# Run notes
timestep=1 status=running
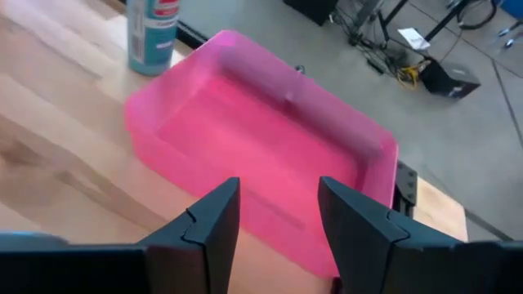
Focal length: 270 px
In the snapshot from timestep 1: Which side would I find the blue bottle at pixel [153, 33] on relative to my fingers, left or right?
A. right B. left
B
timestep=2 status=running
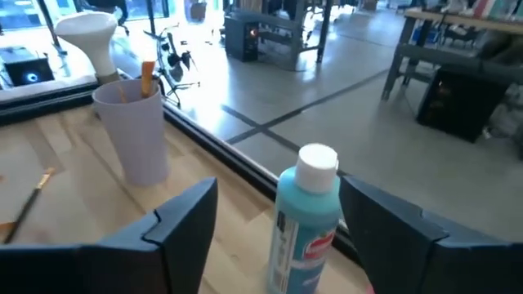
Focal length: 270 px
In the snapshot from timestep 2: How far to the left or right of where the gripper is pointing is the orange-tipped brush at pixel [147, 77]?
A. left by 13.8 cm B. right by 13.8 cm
A
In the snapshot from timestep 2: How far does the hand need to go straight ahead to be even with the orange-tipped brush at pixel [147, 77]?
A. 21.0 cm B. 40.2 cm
A
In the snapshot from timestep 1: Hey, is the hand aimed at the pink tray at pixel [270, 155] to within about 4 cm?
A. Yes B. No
B
